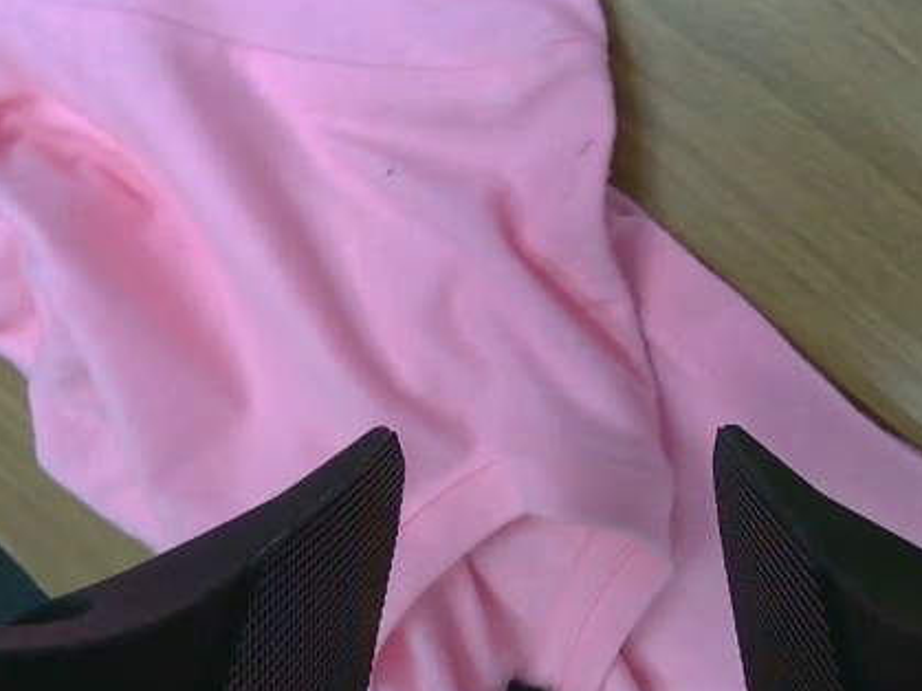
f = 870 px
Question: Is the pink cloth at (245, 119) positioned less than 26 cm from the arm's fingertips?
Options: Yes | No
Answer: Yes

